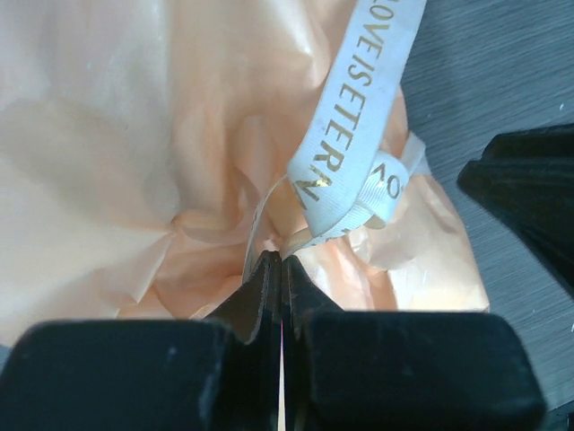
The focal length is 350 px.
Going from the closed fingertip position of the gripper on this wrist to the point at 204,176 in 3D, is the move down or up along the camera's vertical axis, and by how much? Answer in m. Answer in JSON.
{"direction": "up", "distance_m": 0.037}

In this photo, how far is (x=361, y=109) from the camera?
115 millimetres

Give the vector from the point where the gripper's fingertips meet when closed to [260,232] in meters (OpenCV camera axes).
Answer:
(-0.009, -0.012, 0.009)

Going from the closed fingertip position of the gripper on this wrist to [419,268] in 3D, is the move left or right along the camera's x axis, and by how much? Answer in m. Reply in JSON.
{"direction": "right", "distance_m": 0.061}

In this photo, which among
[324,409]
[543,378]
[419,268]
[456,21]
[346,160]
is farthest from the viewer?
[543,378]

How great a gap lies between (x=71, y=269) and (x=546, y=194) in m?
0.188

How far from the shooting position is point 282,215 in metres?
0.153

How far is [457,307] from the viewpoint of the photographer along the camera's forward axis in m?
0.165

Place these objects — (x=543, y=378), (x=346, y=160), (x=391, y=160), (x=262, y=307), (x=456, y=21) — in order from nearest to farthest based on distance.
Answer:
1. (x=262, y=307)
2. (x=346, y=160)
3. (x=391, y=160)
4. (x=456, y=21)
5. (x=543, y=378)

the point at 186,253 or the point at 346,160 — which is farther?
the point at 186,253

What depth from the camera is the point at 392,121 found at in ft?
0.520

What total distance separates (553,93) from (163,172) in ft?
0.756

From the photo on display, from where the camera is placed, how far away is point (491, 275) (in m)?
0.252

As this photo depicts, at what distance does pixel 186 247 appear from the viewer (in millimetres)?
167

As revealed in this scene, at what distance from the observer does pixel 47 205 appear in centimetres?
15.5

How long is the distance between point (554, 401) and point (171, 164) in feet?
1.307

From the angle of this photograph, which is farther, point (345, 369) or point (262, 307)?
point (262, 307)

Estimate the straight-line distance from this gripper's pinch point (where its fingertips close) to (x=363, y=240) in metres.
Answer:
0.037

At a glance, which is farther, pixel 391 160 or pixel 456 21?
pixel 456 21

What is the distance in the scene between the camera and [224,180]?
6.56 inches

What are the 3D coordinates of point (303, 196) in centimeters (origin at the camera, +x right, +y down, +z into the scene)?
(0.5, -0.7, 11.2)

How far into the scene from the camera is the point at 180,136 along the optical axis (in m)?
0.160

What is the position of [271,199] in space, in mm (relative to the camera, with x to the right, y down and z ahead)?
(-7, -8, 155)

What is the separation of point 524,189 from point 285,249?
8.9 cm

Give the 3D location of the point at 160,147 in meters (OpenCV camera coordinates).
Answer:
(-0.058, -0.032, 0.160)

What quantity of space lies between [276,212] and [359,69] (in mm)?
66
